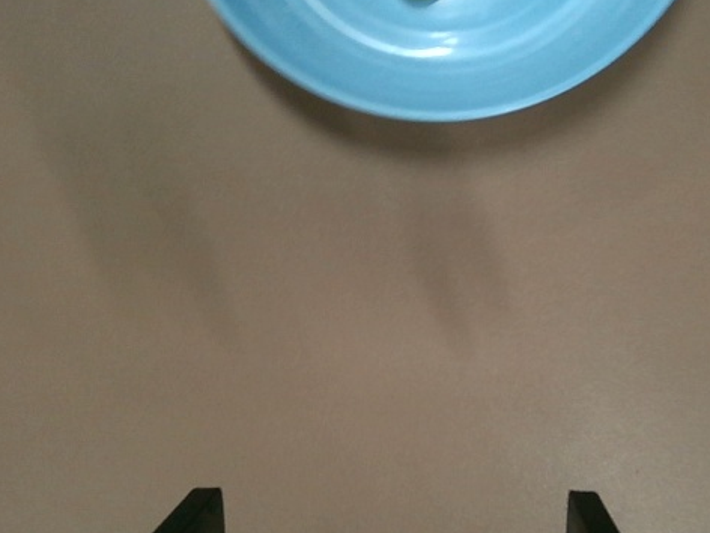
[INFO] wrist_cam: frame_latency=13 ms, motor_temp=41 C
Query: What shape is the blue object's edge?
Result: Its visible edge is a smooth, rounded curve.
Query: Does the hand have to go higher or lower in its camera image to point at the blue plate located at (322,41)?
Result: up
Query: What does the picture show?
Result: Part of a glossy, round blue dish on a plain brownish surface, with two dark gripper tips at the bottom edge.
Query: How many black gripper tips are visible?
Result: Two.
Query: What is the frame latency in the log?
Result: 13 ms
